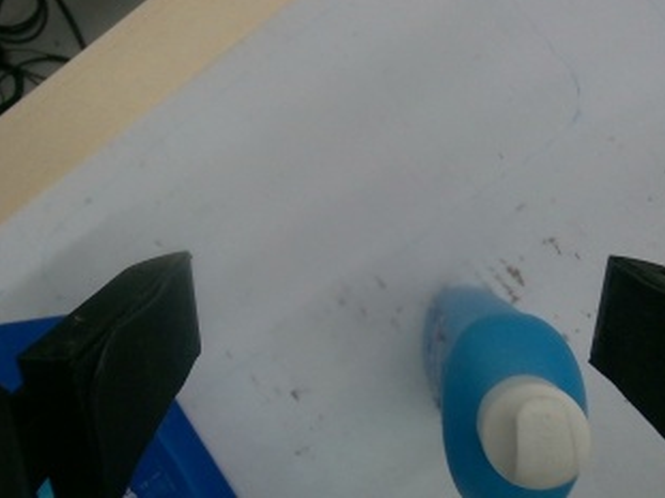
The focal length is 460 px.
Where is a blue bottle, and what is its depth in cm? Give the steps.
Pixel: (505, 379)
Endpoints: (442, 407), (581, 374)
Size in pixels = √((581 - 442)² + (407 - 374)²) = 143 px
Actual size ≈ 5.1 cm
Depth = focal length × actual size / size in pixels = 460 × 5.1 / 143 = 16.4 cm
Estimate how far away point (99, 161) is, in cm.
36.6
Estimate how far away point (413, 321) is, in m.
0.33
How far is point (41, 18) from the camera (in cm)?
108.3
